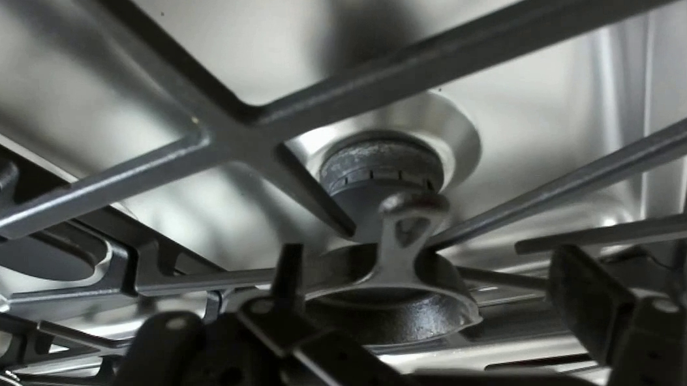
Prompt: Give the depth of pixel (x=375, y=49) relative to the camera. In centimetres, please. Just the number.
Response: 20.8

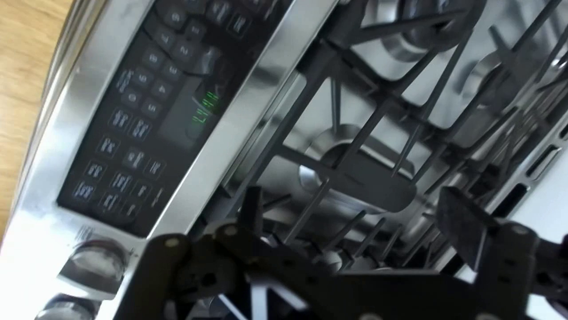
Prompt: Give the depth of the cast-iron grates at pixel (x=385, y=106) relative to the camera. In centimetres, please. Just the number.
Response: 35.8

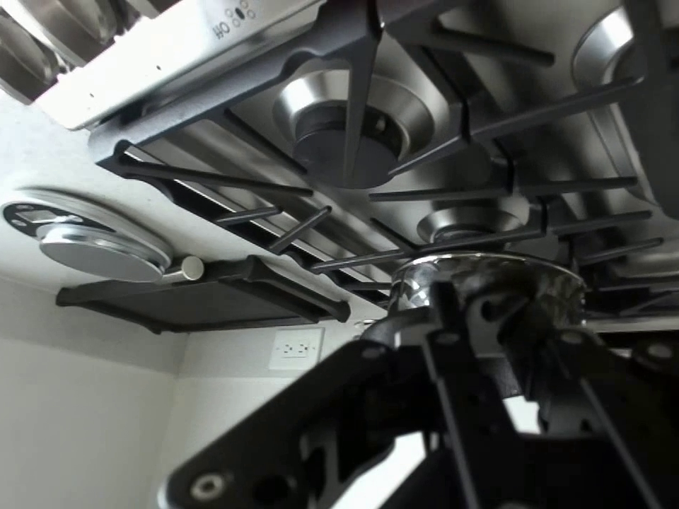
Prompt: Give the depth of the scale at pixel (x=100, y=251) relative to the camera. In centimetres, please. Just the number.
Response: 61.7

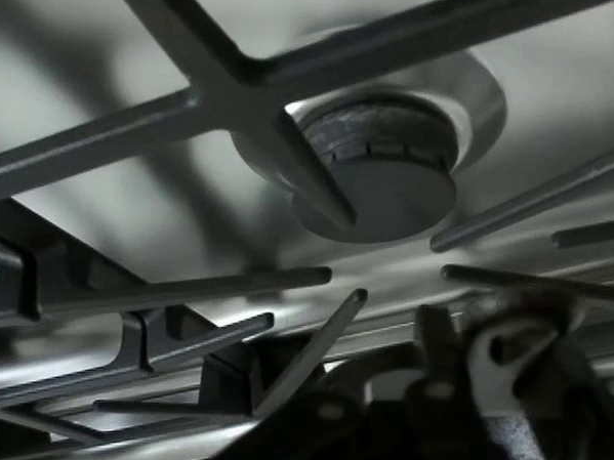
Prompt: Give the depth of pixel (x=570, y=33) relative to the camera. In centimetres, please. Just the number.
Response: 26.0

